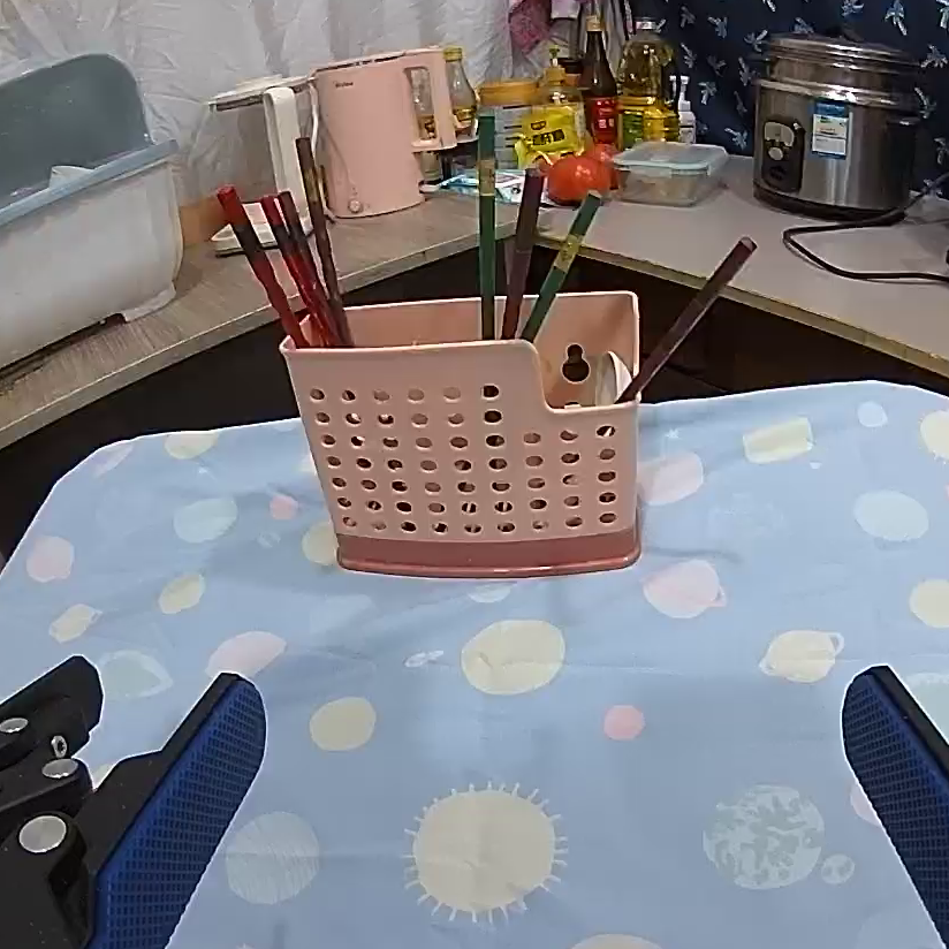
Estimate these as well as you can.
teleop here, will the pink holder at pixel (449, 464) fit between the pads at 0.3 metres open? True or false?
True.
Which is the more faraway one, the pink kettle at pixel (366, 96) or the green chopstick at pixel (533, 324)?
The pink kettle.
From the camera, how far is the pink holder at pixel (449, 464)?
0.376 metres.
